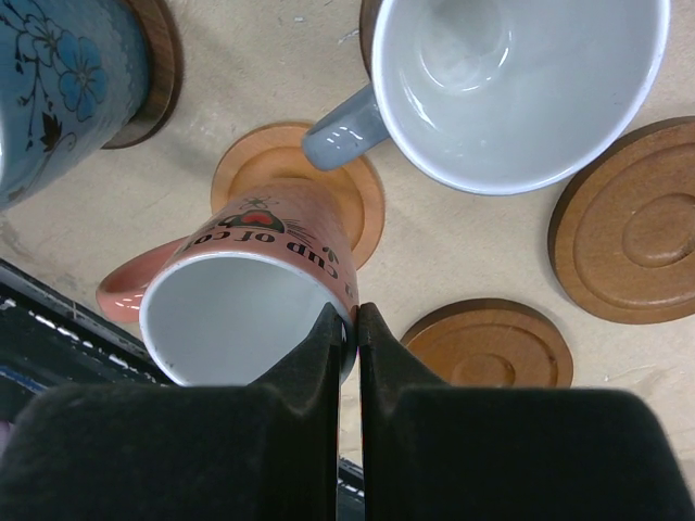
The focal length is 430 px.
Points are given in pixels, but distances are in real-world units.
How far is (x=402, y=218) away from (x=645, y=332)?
0.163 m

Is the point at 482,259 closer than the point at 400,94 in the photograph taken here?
No

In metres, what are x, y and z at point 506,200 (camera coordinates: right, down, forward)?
(0.077, -0.033, 0.216)

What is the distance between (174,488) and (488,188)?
0.107 m

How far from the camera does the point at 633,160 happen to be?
192mm

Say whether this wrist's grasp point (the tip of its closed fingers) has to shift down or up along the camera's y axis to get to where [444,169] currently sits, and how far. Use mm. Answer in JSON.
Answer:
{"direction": "up", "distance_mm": 42}

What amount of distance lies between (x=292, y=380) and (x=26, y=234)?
0.245 m

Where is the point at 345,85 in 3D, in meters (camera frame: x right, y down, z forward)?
(-0.004, -0.083, 0.194)

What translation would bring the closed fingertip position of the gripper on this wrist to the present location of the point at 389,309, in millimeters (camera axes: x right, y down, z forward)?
(22, 10, 104)

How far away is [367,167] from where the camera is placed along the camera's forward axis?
0.207 metres

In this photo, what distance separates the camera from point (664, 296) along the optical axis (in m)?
0.227

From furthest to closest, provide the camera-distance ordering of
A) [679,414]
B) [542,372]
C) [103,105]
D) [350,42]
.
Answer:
[679,414] → [542,372] → [350,42] → [103,105]

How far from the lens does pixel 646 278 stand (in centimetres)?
22.3

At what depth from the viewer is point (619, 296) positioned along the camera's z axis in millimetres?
229

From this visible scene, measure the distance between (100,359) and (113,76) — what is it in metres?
0.208

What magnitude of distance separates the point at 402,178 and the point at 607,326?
0.502ft

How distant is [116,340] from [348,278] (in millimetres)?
214

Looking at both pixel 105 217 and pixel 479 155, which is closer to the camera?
pixel 479 155

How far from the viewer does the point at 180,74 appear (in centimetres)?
19.5

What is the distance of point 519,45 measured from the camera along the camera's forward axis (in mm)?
162

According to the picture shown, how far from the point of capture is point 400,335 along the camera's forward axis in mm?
263

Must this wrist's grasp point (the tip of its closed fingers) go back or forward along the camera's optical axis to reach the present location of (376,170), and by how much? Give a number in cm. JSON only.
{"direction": "forward", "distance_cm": 6.3}

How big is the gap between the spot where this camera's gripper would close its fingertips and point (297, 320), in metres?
0.037

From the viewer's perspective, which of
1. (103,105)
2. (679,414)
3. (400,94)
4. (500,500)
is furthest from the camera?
(679,414)

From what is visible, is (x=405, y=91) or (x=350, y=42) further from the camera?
(x=350, y=42)

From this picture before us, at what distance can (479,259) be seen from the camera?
9.21 inches

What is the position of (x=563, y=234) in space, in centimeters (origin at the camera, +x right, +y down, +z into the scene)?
(10.4, -1.6, 21.2)
